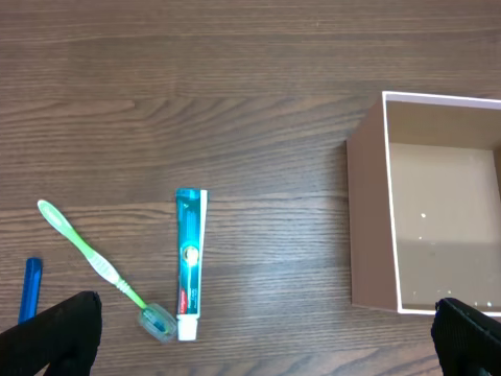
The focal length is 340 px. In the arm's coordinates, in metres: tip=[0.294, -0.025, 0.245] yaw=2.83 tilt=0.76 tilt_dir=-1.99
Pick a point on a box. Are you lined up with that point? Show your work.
Box: at (475, 229)
Going straight down, the gripper lands at: (241, 298)
Gap right in the image ≈ 0.260 m
Gap up in the image ≈ 0.075 m
Image right, in the arm's axes = (cos(yaw), sin(yaw)) = (cos(2.83), sin(2.83)) = (-0.952, 0.307)
Image up, in the arm's axes = (-sin(yaw), cos(yaw)) = (-0.307, -0.952)
Move = gap right × image right + gap up × image up = 0.260 × (-0.952, 0.307) + 0.075 × (-0.307, -0.952) = (-0.271, 0.008) m
Goal = tip + move = (0.294, -0.025) + (-0.271, 0.008) = (0.023, -0.017) m
Distance to move = √((-0.271)² + 0.008²) = 0.271 m
Lined up (within 0.02 m)? 0.271 ≥ 0.02, so no
